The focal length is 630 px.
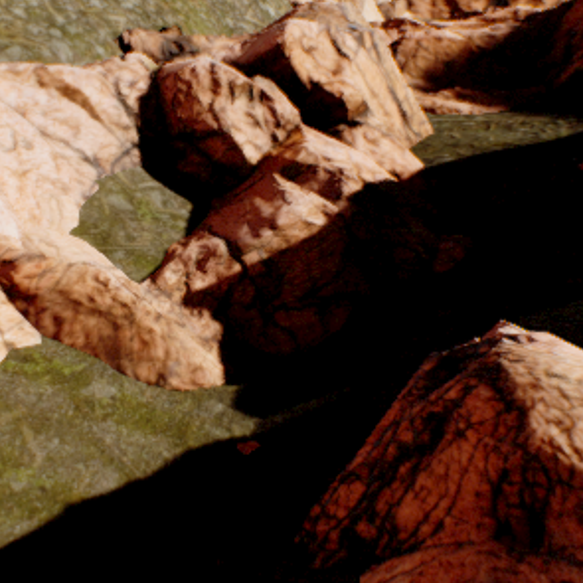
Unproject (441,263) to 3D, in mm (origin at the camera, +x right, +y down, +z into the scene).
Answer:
(4560, -920, 21231)

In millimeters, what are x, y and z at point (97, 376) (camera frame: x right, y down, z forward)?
(-5268, 2283, 16458)

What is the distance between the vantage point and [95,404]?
15720 mm

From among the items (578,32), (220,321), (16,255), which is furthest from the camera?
(578,32)

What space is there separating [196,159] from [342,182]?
6.35m

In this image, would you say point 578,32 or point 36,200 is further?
point 578,32

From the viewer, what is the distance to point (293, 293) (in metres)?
20.2

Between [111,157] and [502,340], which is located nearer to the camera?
[502,340]

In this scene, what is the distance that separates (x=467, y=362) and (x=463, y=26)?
142ft

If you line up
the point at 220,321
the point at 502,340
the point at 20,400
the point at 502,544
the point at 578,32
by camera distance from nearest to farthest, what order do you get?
1. the point at 502,544
2. the point at 502,340
3. the point at 20,400
4. the point at 220,321
5. the point at 578,32

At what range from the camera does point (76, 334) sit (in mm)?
17018

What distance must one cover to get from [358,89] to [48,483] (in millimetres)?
21285

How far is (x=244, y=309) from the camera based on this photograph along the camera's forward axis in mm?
19808

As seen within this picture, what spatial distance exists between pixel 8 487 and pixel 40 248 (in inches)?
316

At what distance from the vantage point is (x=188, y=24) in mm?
35052

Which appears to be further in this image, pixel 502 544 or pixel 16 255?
pixel 16 255

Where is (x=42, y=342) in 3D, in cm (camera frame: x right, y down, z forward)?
(-699, 144, 1679)

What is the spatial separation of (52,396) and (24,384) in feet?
2.67

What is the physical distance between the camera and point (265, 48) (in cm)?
2657

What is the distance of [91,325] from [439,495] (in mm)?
10836

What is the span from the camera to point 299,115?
27.9 m

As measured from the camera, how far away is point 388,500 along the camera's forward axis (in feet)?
34.0

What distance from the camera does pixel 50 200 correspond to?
2081cm
